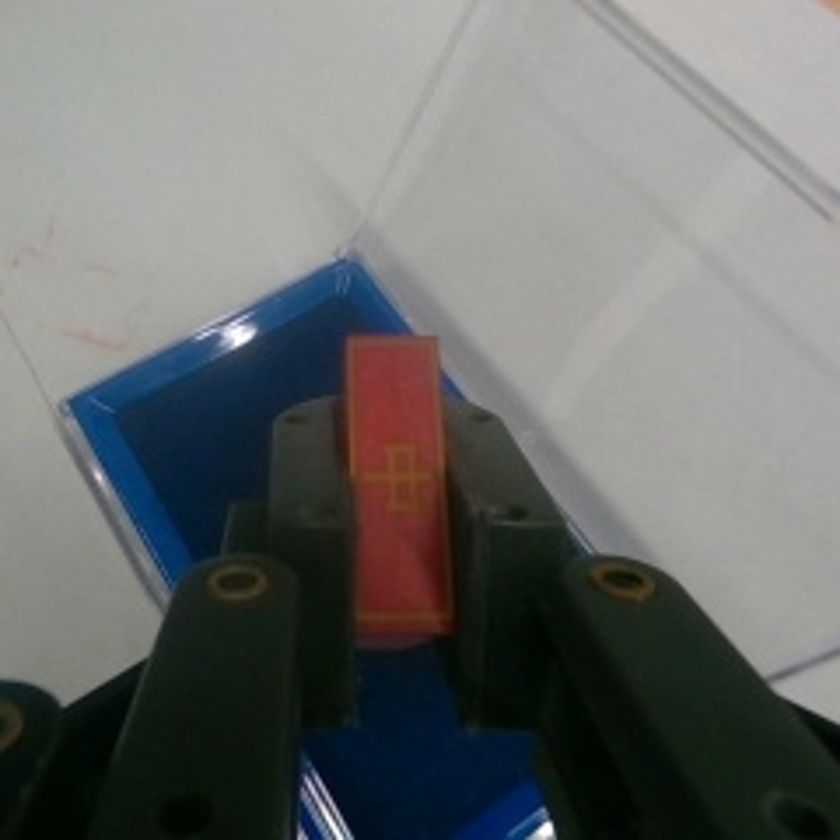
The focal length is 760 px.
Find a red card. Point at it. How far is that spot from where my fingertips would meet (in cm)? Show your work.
Where the fingertips would meet: pixel (373, 463), depth ~ 11.2 cm
Red card: pixel (393, 411), depth ~ 9.3 cm
Forward = object depth - fingertip depth = 9.3 - 11.2 = -1.9 cm
Right of the fingertips ~ 0.1 cm
Down from the fingertips ~ -0.7 cm
Total distance = sqrt(forward**2 + right**2 + down**2) = sqrt((-1.9)**2 + 0.1**2 + (-0.7)**2) = 2.0 cm
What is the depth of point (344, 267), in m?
0.198
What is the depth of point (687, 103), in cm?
24.6
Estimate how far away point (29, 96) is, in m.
0.246
